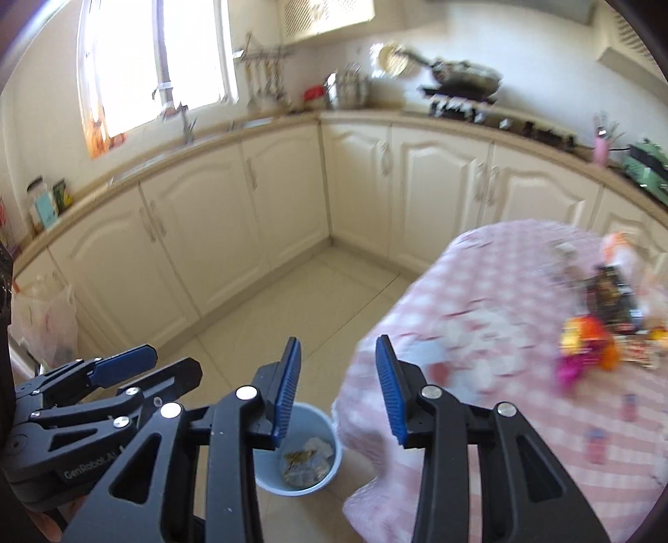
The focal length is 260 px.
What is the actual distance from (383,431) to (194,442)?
0.126 meters

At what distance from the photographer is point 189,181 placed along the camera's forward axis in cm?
79.3

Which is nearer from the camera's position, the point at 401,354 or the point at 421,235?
the point at 401,354

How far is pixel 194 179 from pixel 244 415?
98.4cm

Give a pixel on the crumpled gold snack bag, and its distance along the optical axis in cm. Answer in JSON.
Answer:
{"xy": [303, 462], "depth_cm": 62.1}

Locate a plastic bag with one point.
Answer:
[45, 322]

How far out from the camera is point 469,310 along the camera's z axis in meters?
0.199

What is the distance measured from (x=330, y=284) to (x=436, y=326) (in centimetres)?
113.6

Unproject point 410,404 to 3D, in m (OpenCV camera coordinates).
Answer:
(0.024, 0.041, 0.075)

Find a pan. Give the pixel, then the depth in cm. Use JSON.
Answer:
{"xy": [463, 83], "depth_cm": 72.1}

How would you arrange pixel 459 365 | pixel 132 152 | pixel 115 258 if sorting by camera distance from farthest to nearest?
pixel 132 152, pixel 115 258, pixel 459 365

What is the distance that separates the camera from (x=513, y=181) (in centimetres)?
65.8

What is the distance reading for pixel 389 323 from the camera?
0.217 m

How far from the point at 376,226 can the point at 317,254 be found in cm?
43.0

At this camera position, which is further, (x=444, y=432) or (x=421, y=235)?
(x=421, y=235)

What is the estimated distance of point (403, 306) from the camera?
223mm

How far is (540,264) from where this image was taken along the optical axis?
0.237 m

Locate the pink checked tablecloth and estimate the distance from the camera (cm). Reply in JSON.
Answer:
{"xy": [501, 326], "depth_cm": 18.2}

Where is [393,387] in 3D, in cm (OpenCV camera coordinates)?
(2.1, 3.9, 8.6)

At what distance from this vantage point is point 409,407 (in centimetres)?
7.3

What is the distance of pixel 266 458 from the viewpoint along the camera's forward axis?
609 mm

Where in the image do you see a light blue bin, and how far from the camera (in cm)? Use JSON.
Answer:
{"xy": [322, 422], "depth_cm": 58.0}
